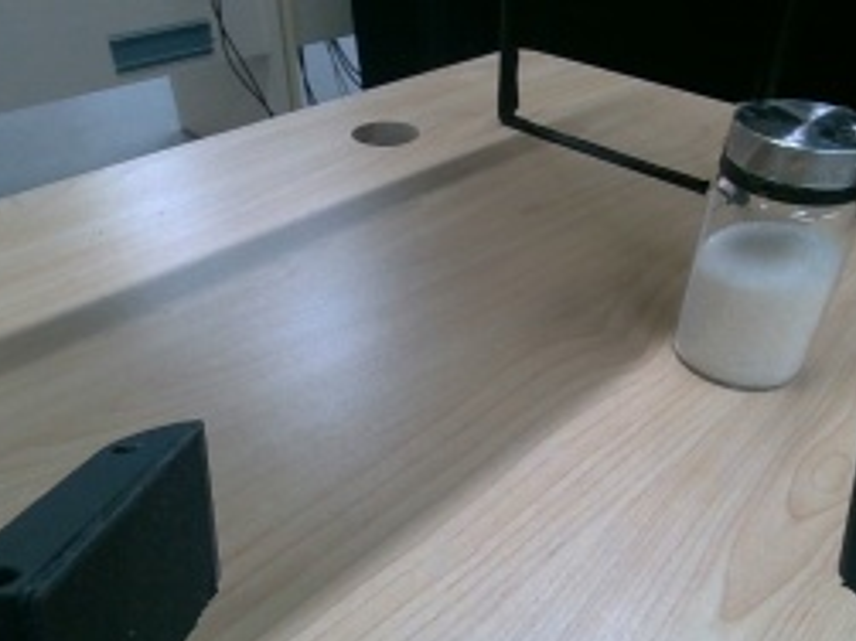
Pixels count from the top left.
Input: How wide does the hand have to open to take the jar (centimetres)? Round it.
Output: 6 centimeters or so.
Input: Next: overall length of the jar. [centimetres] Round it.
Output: around 12 centimeters
